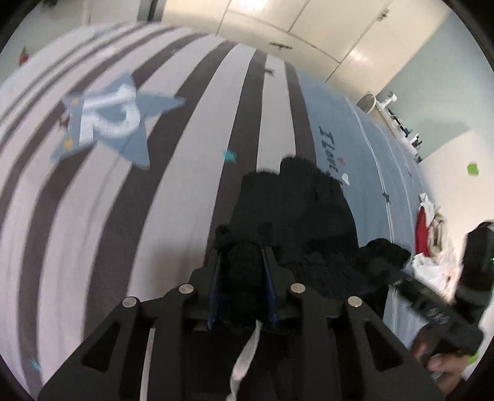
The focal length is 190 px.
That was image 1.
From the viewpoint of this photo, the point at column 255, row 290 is 9 centimeters away.
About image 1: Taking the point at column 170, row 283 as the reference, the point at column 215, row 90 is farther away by 13 centimeters.
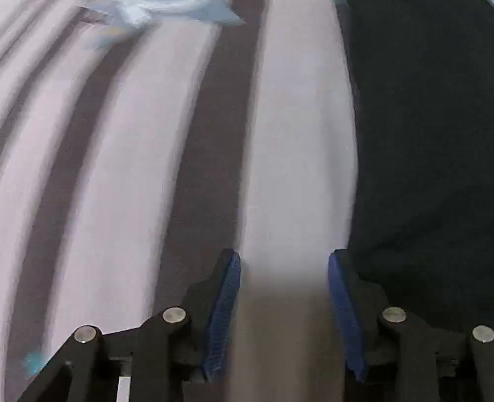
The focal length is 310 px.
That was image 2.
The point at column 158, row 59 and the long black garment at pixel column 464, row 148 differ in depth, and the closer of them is the long black garment at pixel column 464, row 148.
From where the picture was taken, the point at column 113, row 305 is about 14 centimeters away.
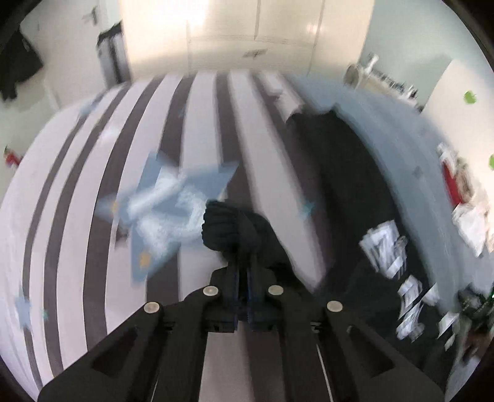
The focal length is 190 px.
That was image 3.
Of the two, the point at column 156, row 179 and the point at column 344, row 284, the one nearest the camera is the point at column 344, row 284.
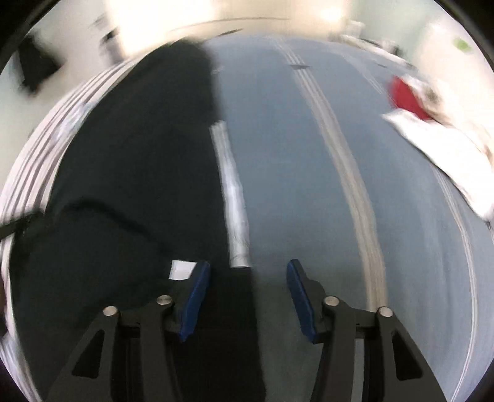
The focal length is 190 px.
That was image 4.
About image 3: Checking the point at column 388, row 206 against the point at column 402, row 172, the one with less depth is the point at column 388, row 206.
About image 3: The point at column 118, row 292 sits 15 centimeters from the camera.
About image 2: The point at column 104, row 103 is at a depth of 20 centimeters.
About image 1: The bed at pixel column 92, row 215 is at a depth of 13 centimeters.
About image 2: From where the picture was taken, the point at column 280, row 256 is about 15 centimeters away.
